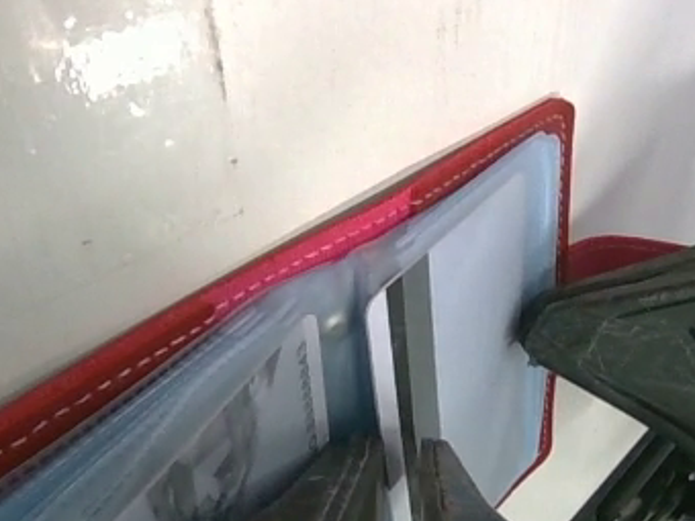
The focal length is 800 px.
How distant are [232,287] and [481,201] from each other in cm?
5.5

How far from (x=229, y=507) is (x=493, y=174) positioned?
3.15 inches

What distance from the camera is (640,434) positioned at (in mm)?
317

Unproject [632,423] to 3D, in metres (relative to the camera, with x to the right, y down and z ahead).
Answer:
(0.114, 0.065, 0.306)

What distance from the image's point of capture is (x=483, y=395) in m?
0.18

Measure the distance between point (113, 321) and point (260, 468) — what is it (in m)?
0.03

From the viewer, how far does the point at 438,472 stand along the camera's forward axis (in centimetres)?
11.3

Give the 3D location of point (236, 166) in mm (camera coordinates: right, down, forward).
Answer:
(-15, -12, 113)

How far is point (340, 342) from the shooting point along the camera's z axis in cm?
13.3

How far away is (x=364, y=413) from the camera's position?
144mm

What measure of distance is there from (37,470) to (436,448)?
59mm

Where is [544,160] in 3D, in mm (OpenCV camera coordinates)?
(42, -21, 170)

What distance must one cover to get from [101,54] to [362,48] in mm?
44

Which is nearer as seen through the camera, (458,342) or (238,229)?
(238,229)

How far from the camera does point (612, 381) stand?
0.556 ft

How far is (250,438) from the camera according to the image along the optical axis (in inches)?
4.60

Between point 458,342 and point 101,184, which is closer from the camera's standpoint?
point 101,184

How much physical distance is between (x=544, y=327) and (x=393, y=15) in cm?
7.6

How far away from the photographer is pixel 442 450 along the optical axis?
12.7 centimetres

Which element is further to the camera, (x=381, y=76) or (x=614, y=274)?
(x=614, y=274)

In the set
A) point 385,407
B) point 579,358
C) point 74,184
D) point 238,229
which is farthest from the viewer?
point 579,358

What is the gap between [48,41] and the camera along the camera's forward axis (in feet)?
0.29

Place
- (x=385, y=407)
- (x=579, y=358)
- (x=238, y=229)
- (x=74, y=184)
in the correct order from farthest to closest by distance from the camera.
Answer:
1. (x=579, y=358)
2. (x=385, y=407)
3. (x=238, y=229)
4. (x=74, y=184)
